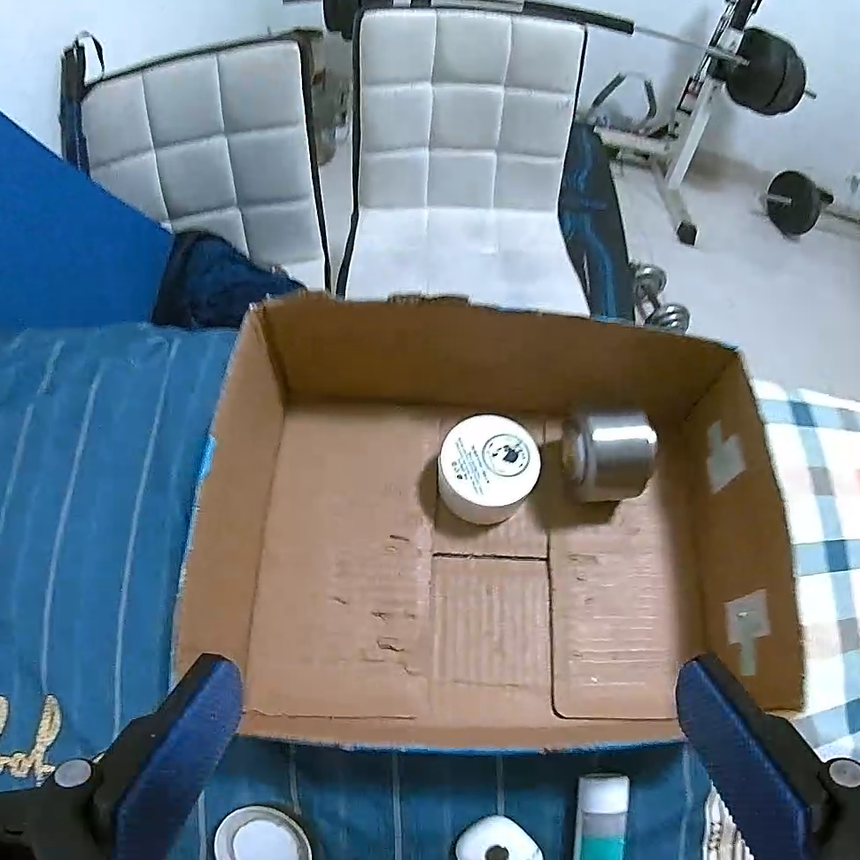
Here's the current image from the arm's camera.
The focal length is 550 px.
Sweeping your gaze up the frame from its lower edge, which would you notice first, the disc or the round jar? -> the disc
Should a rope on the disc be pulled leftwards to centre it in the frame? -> no
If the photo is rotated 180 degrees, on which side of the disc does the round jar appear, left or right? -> left
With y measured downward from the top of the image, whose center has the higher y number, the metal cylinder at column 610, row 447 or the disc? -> the disc
